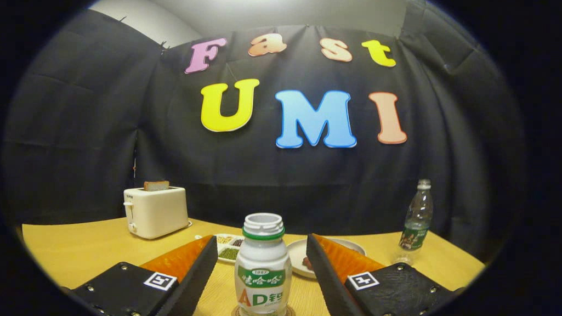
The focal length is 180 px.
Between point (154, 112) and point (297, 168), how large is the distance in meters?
1.068

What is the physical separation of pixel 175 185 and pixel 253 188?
47.7cm

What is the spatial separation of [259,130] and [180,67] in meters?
0.916

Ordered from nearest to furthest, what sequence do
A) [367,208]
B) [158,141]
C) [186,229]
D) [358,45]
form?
[186,229]
[367,208]
[358,45]
[158,141]

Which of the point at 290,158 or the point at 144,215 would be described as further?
the point at 290,158

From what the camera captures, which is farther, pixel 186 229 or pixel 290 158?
pixel 290 158

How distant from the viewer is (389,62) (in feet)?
2.503

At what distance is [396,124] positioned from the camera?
0.724m

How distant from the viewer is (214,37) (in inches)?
38.73

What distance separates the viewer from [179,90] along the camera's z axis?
3.208 feet

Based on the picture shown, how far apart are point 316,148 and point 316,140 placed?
4.3cm

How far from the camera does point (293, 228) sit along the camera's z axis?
0.736 m

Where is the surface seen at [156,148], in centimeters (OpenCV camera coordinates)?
(-78.5, -8.2, 94.6)

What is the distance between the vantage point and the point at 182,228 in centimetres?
51.7

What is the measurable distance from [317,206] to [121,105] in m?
1.483

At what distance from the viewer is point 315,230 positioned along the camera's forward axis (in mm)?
721

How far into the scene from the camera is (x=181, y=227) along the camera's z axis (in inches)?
20.32

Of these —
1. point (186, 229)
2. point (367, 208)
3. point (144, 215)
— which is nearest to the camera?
point (144, 215)

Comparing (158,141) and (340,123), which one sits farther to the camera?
(158,141)

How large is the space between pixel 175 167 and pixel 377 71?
1285 millimetres

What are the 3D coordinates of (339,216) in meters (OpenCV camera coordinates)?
(0.258, 0.284, 0.712)

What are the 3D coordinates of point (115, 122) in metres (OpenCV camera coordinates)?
(-1.129, -0.310, 0.828)

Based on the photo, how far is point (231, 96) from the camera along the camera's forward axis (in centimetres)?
86.8
